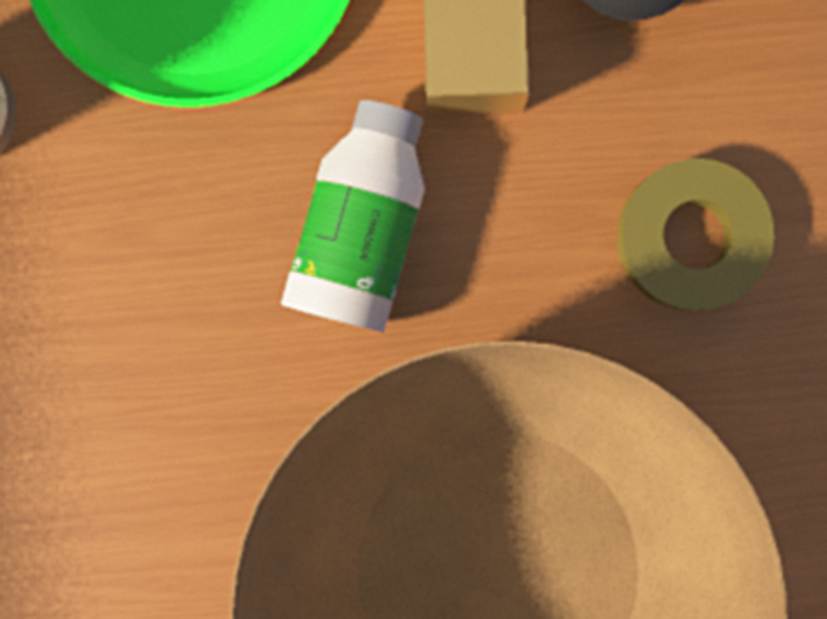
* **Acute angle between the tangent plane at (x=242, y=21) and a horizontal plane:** 0 degrees
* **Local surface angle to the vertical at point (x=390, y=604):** 90 degrees
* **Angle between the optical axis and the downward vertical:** 2 degrees
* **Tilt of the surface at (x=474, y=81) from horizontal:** 1 degree
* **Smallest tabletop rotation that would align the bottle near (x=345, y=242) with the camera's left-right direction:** 74 degrees
